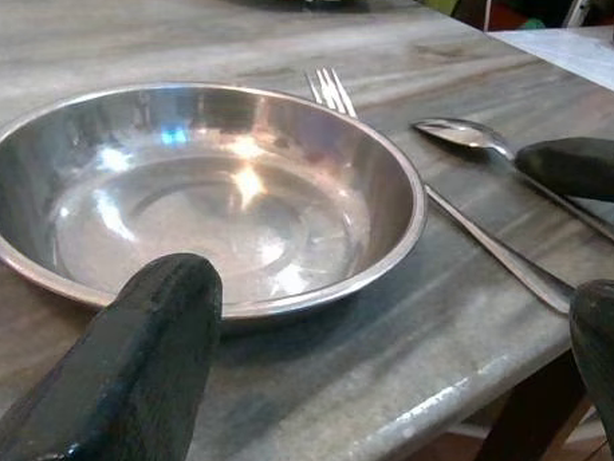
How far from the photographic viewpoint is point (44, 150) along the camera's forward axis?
8.60 inches

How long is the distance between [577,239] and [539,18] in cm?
65.6

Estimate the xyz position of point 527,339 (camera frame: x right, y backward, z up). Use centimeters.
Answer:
(8.5, -19.9, -4.2)

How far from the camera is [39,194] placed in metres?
0.208

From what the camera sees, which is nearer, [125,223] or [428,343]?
[428,343]

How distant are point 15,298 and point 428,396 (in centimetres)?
14.1

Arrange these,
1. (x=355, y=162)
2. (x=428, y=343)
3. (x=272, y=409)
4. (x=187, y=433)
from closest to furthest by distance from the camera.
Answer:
(x=187, y=433)
(x=272, y=409)
(x=428, y=343)
(x=355, y=162)

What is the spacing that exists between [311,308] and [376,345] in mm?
41

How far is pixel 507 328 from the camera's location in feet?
0.664

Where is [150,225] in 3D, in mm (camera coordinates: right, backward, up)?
(-63, -226, 2)

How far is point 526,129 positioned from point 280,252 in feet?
0.753

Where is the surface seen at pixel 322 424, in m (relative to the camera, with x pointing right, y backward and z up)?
(0.005, -0.160, -0.059)

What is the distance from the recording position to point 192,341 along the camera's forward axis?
0.088m

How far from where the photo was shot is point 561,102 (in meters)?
0.421

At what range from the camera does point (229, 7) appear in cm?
49.3

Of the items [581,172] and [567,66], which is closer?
[581,172]

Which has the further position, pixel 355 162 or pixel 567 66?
pixel 567 66

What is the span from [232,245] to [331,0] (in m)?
0.421

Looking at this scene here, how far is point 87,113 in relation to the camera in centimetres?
23.5

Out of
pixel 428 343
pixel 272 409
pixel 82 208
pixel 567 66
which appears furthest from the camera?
pixel 567 66

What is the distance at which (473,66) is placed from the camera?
0.461 m

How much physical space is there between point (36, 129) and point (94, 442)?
0.621ft

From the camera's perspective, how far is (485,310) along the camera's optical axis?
209 mm
